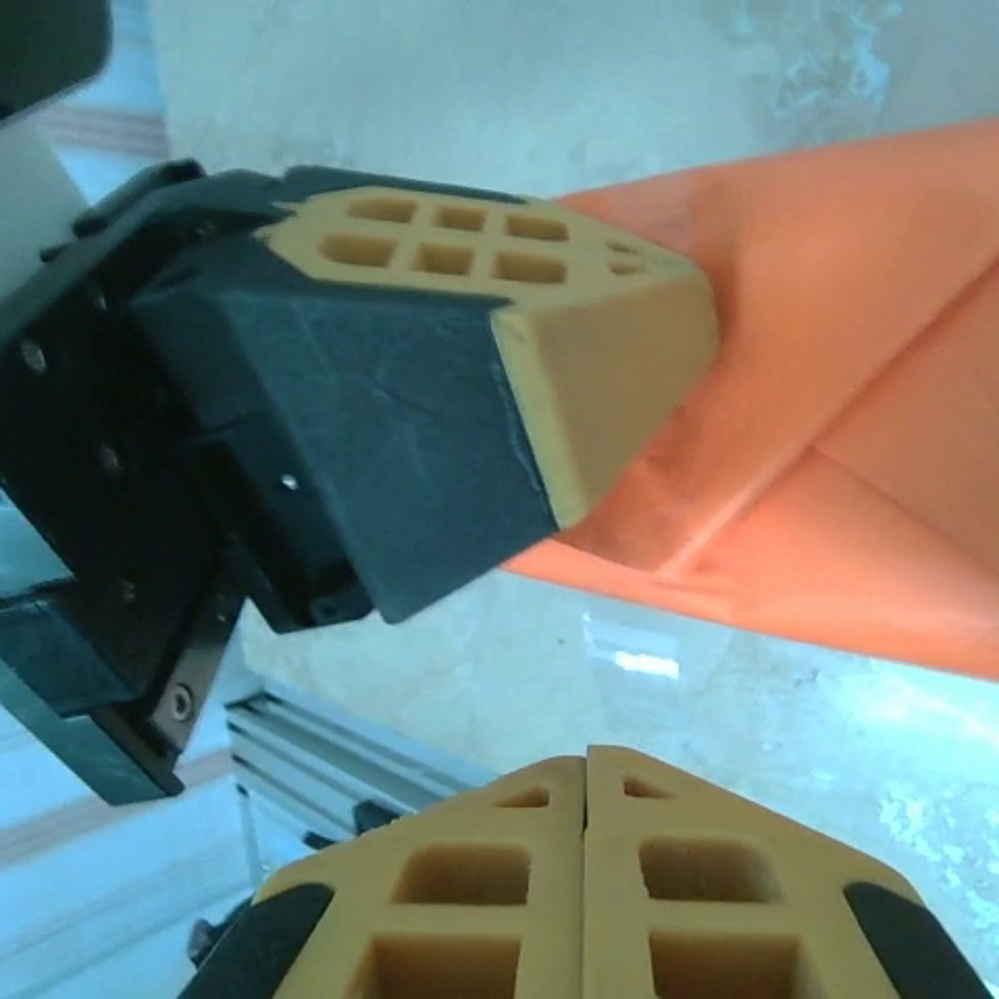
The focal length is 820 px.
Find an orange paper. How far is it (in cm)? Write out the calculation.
Pixel: (962, 448)
Edge pixels: (864, 651), (947, 129)
Apparent size = √((947 - 864)² + (651 - 129)²) = 529 px
True size ≈ 7.4 cm
Distance = focal length · true size / apparent size = 820 · 7.4 / 529 = 11.5 cm
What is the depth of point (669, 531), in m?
0.134
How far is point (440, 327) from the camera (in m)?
0.102
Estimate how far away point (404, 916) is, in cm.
6.0
